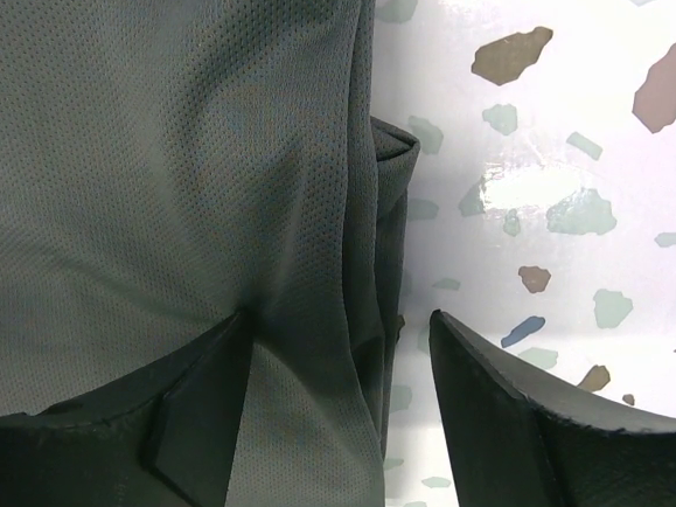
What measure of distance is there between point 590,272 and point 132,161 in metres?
0.137

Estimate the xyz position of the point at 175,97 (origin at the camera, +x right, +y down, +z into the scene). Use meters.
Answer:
(-0.039, -0.038, 0.112)

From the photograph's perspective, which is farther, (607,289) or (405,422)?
(405,422)

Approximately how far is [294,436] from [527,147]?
0.115 meters

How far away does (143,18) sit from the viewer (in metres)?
0.112

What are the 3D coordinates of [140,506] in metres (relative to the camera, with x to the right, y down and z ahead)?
(-0.030, 0.039, 0.068)

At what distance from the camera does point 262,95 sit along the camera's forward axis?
4.30 inches

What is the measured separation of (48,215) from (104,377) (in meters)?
0.058

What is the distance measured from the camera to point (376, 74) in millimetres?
120

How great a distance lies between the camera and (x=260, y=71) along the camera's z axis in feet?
0.354

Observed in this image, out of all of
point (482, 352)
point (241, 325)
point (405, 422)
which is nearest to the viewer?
point (482, 352)

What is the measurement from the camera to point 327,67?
10.4 centimetres

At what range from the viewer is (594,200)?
0.129m

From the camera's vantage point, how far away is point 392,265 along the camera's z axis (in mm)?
137

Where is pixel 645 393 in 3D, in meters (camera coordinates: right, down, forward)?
(0.108, 0.049, 0.157)

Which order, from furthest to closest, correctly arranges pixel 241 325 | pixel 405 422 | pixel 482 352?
pixel 405 422, pixel 241 325, pixel 482 352

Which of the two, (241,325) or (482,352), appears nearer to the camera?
(482,352)

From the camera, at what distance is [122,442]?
6.2 cm

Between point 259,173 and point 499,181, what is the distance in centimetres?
6.6

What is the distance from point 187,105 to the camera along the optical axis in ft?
0.369

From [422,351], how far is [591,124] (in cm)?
8.6

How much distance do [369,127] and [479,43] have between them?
0.119 ft

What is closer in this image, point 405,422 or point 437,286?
point 437,286
